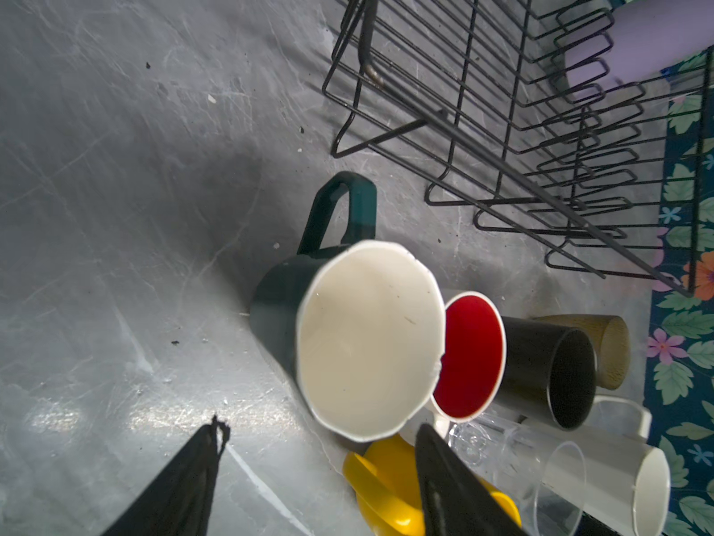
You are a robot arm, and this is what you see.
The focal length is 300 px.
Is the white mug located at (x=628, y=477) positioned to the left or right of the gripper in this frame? right
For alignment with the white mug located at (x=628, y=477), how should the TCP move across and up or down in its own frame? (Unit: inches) right 11.2 in; down 7.4 in
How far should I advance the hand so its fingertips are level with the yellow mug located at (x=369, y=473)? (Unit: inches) 2.5 in
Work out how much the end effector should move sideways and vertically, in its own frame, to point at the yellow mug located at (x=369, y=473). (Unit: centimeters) right 3.7 cm; down 11.9 cm
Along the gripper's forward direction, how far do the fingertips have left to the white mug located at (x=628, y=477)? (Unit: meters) 0.099 m
